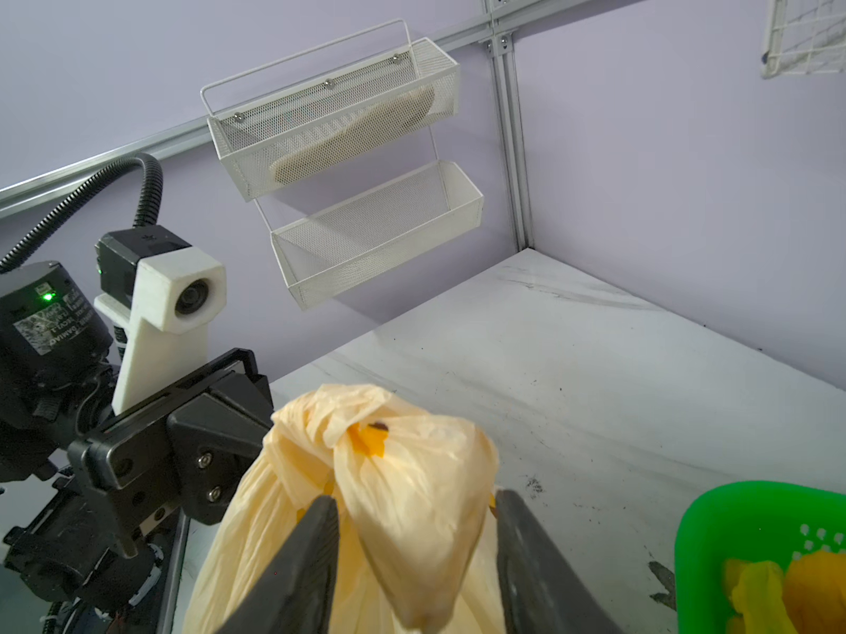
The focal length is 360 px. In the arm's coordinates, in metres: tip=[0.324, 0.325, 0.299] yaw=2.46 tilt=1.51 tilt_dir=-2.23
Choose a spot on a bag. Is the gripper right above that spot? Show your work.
Bag: pixel (434, 544)
Going straight down, the gripper lands at: (408, 509)
Error right in the image ≈ 0.007 m
Error up in the image ≈ -0.011 m
Image right, in the arm's axes = (cos(yaw), sin(yaw)) = (cos(2.46), sin(2.46)) = (-0.777, 0.630)
Image up, in the arm's axes = (-sin(yaw), cos(yaw)) = (-0.630, -0.777)
Move = error right × image right + error up × image up = 0.007 × (-0.777, 0.630) + (-0.011) × (-0.630, -0.777) = (0.001, 0.013) m
New position = tip + move = (0.324, 0.325) + (0.001, 0.013) = (0.325, 0.338) m
Distance to move = √(0.001² + 0.013²) = 0.013 m
Lined up (within 0.02 m)? 0.013 < 0.02, so yes
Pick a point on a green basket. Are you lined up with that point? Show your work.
Green basket: pixel (747, 520)
Going straight down, the gripper lands at: (408, 509)
Error right in the image ≈ 0.176 m
Error up in the image ≈ 0.074 m, after correcting for the viewing angle (in raw pixels, the point is below the landing spot)
Image right, in the arm's axes = (cos(yaw), sin(yaw)) = (cos(2.46), sin(2.46)) = (-0.777, 0.630)
Image up, in the arm's axes = (-sin(yaw), cos(yaw)) = (-0.630, -0.777)
Move = error right × image right + error up × image up = 0.176 × (-0.777, 0.630) + 0.074 × (-0.630, -0.777) = (-0.183, 0.053) m
New position = tip + move = (0.324, 0.325) + (-0.183, 0.053) = (0.141, 0.378) m
Distance to move = √((-0.183)² + 0.053²) = 0.191 m
Lined up (within 0.02 m)? 0.191 ≥ 0.02, so no
